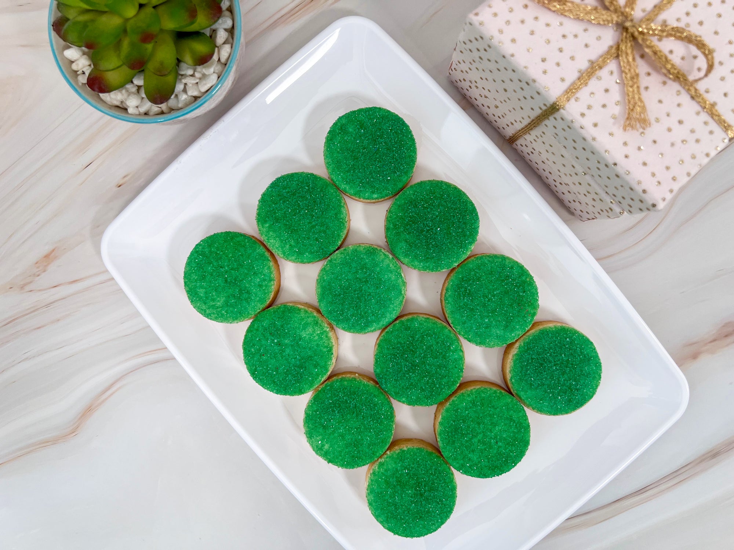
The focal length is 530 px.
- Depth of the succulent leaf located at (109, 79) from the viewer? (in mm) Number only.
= 252
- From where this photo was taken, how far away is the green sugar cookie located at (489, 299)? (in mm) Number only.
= 299
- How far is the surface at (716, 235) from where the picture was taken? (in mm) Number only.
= 330
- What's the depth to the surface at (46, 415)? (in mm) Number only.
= 343
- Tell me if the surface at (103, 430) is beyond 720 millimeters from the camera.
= no
